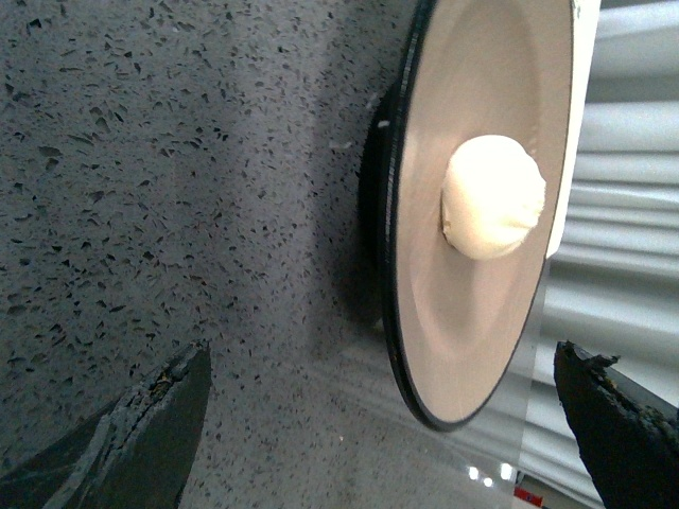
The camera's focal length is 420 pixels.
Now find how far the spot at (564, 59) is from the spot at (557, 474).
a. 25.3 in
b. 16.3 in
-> a. 25.3 in
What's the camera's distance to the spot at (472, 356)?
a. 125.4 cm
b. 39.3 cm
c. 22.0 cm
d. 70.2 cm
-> c. 22.0 cm
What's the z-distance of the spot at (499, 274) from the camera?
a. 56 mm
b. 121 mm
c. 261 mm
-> c. 261 mm
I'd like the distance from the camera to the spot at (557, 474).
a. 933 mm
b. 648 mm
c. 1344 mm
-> b. 648 mm
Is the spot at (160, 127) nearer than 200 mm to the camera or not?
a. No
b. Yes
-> b. Yes
